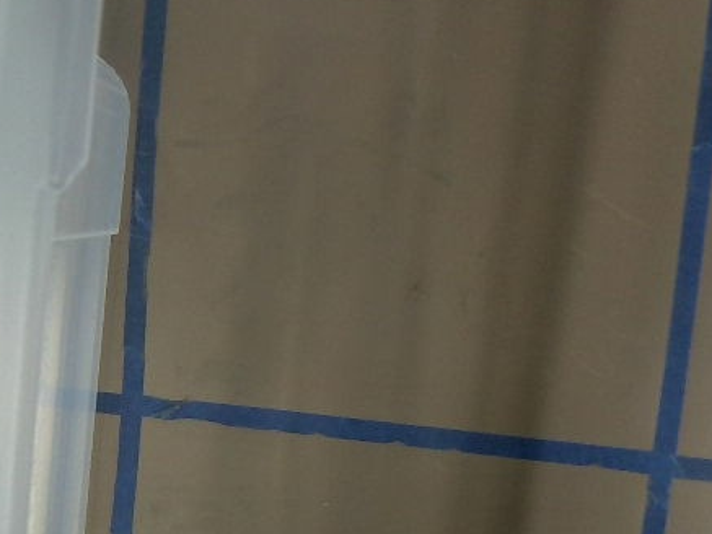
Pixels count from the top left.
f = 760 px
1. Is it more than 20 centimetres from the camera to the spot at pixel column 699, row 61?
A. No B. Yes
B.
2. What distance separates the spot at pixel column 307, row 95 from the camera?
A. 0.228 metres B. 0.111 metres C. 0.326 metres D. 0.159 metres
C.
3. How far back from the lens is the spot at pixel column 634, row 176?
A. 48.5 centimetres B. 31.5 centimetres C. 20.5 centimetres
B.
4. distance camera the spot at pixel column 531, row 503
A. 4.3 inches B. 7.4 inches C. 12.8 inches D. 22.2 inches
C.
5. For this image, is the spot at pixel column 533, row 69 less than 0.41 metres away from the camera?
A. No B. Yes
B.
